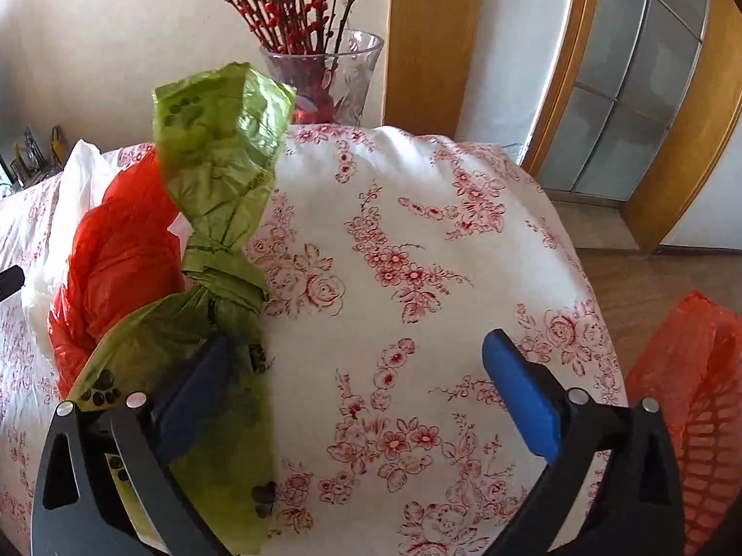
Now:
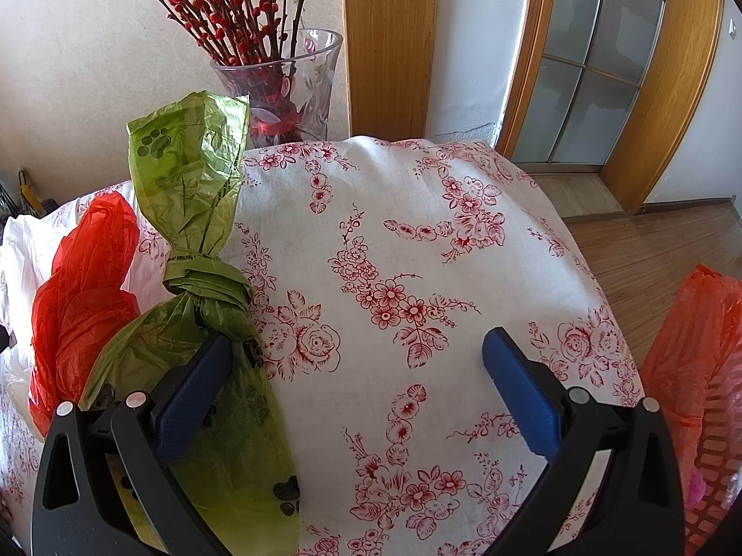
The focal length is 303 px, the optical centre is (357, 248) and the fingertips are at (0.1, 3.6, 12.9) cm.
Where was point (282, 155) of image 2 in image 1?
[317, 133]
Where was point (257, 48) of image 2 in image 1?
[304, 41]
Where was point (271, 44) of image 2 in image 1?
[317, 39]
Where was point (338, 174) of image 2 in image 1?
[363, 154]
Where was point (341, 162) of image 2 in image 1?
[368, 145]
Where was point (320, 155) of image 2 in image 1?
[350, 137]
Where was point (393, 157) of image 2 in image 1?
[413, 146]
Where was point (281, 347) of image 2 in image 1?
[291, 289]
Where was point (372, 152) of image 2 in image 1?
[396, 140]
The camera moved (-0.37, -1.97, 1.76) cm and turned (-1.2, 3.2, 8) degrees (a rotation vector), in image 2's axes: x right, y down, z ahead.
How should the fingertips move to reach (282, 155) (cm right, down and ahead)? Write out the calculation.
In image 1: (317, 133)
Lens distortion: too large to triangulate
Depth ≈ 15.6 cm
Right of the camera ≈ -4.1 cm
Down from the camera ≈ -5.0 cm
Offset = (right, down, depth) - fingertips = (-4.1, -5.0, 15.6) - (0.1, 3.6, 12.9) = (-4.2, -8.6, 2.7) cm
Would the fingertips close on that exact spot? no
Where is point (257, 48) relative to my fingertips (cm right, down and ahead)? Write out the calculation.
In image 1: (304, 41)
Lens distortion: too large to triangulate
Depth ≈ 21.7 cm
Right of the camera ≈ -9.0 cm
Down from the camera ≈ -17.9 cm
Offset = (right, down, depth) - fingertips = (-9.0, -17.9, 21.7) - (0.1, 3.6, 12.9) = (-9.1, -21.5, 8.8) cm
Would the fingertips close on that exact spot? no
